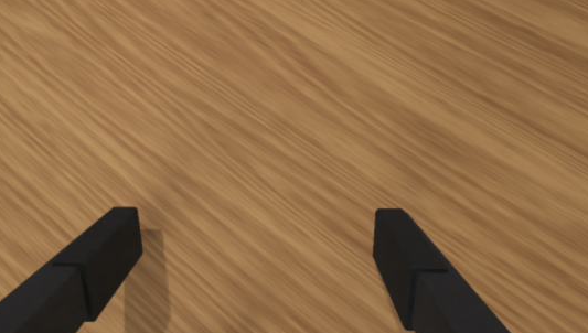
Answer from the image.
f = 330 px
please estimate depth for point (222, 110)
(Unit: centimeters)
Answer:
13.4 cm
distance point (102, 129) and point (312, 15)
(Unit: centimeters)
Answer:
10.5 cm
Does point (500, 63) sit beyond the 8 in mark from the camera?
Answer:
no
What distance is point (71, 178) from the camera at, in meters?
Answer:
0.121 m
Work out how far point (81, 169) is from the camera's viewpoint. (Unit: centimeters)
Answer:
12.3 cm
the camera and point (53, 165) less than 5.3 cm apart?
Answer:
no
